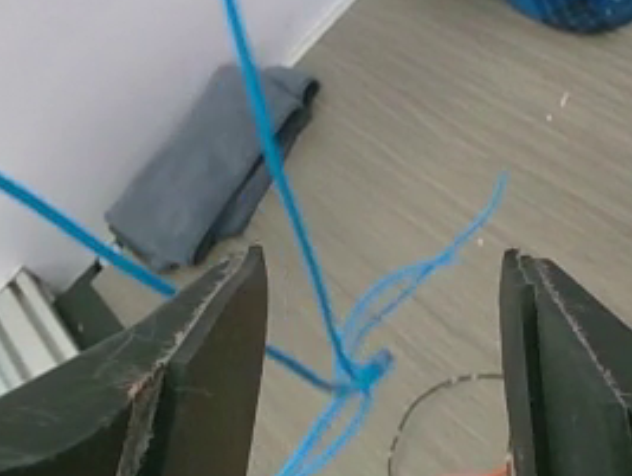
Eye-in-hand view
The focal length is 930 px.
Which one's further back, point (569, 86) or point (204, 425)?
point (569, 86)
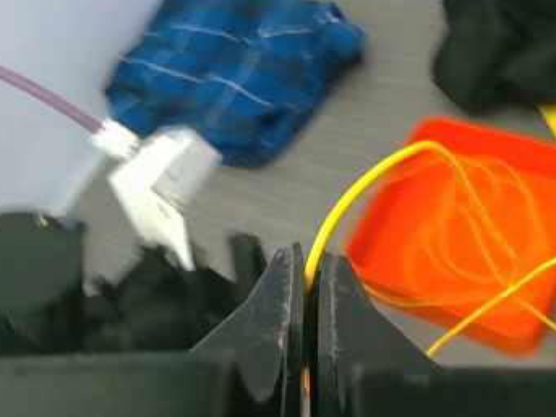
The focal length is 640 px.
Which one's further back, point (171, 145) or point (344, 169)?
point (344, 169)
